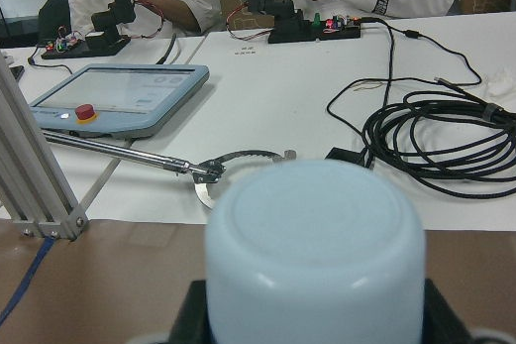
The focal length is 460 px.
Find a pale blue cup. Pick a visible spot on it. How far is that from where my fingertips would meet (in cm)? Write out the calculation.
Where the fingertips would meet: at (310, 301), depth ≈ 16.0 cm
Pale blue cup: at (314, 266), depth ≈ 10.3 cm
Forward = object depth - fingertip depth = 10.3 - 16.0 = -5.7 cm
Right of the fingertips ≈ -0.3 cm
Down from the fingertips ≈ -2.9 cm
Straight-line distance = √(forward² + right² + down²) = √((-5.7)² + (-0.3)² + (-2.9)²) = 6.4 cm
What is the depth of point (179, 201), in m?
0.609
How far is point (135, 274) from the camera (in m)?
0.421
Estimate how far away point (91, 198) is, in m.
0.640
